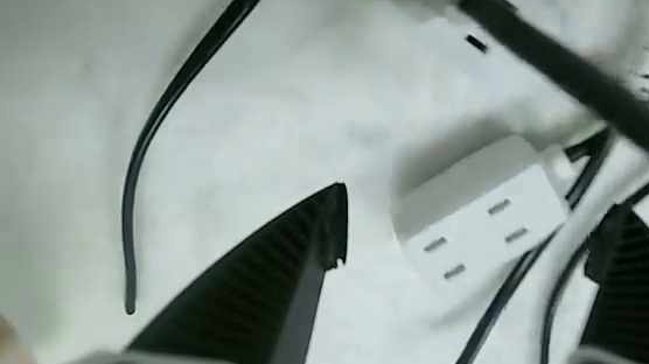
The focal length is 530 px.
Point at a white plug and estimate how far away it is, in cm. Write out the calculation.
Position in the image: (496, 203)
Edges: (452, 166), (514, 258)
Size in the image = sqrt((514 - 452)**2 + (258 - 166)**2) = 111 px
Real size ~ 3.4 cm
Depth = focal length * real size / size in the image = 530 * 3.4 / 111 = 16.2 cm
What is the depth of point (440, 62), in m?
0.16
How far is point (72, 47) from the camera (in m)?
0.15
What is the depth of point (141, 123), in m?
0.16
